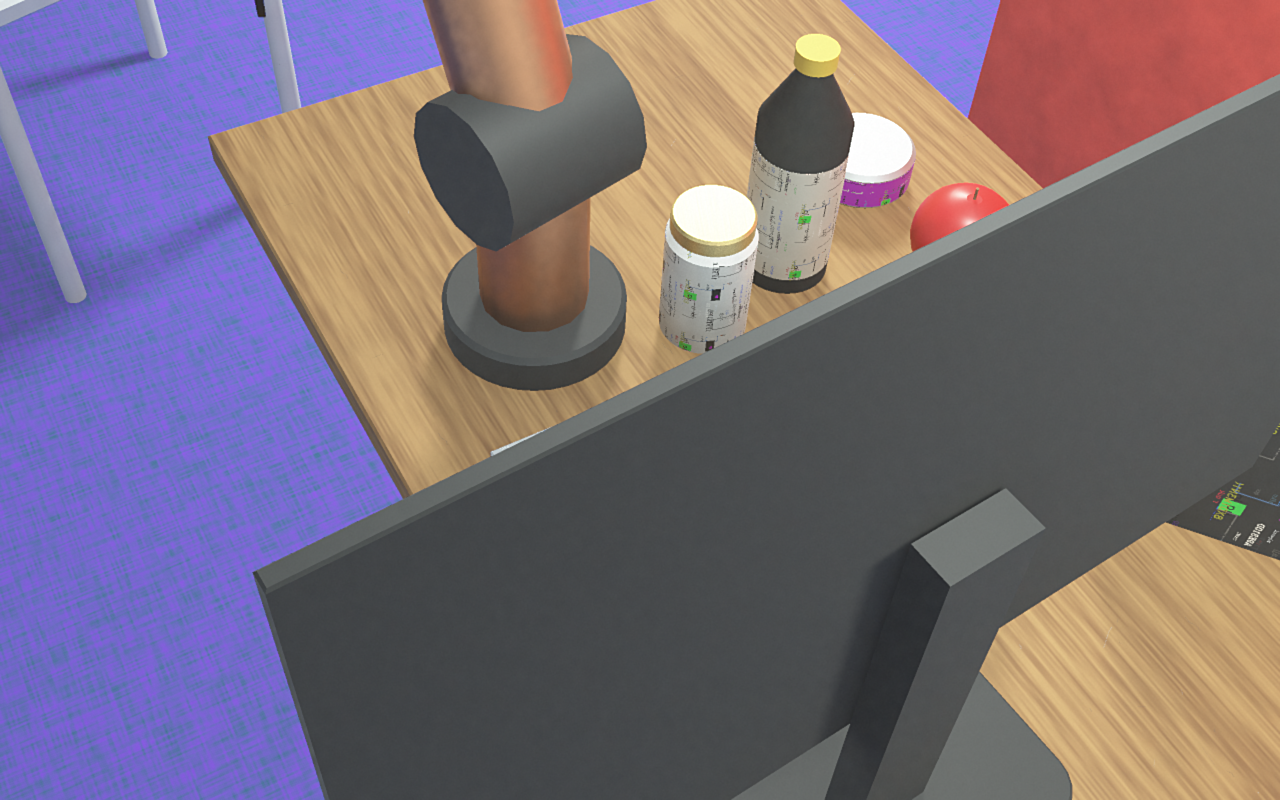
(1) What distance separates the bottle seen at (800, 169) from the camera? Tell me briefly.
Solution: About 38.6 inches from the camera.
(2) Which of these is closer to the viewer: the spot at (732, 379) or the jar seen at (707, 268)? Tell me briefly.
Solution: the spot at (732, 379)
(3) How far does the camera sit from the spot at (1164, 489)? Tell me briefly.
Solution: Roughly 30.4 inches from the viewpoint.
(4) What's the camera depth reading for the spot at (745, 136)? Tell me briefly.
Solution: It's roughly 47.0 inches from the lens.
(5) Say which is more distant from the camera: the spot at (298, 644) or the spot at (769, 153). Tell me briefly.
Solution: The spot at (769, 153) is further away.
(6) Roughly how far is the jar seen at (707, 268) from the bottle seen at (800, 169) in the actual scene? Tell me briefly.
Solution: About 3.9 inches apart.
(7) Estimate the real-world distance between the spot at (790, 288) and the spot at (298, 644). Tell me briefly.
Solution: Roughly 29.0 inches.
